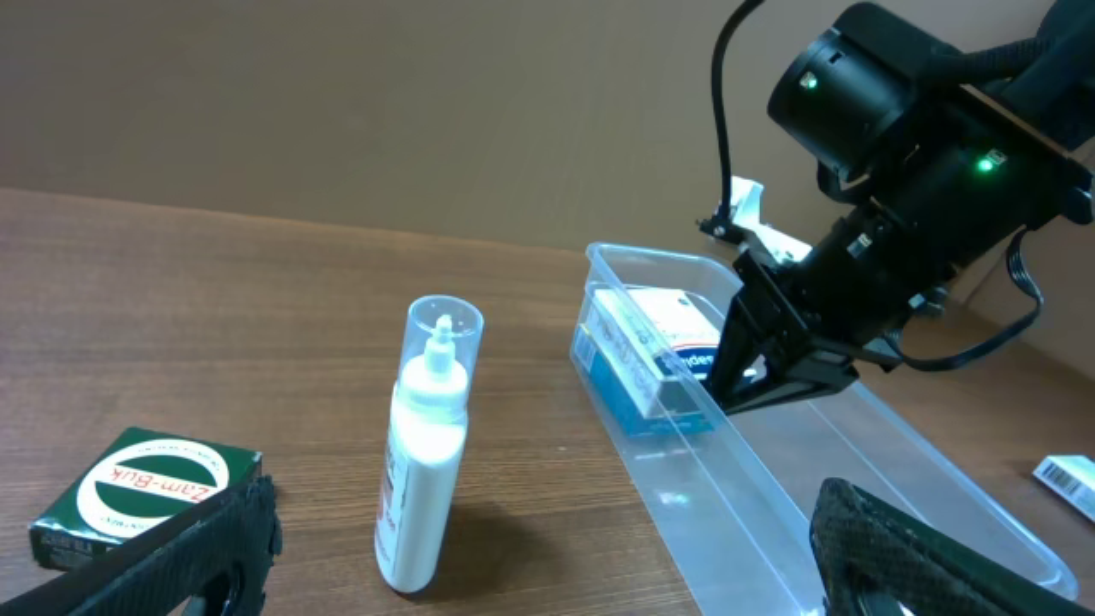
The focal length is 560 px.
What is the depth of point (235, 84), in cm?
48.8
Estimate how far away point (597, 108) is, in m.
0.596
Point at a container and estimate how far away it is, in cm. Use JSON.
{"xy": [728, 478], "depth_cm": 27.1}
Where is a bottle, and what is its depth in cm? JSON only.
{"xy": [428, 428], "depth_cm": 21.5}
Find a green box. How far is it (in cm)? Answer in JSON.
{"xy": [158, 471], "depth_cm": 25.3}
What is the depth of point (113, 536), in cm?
22.4
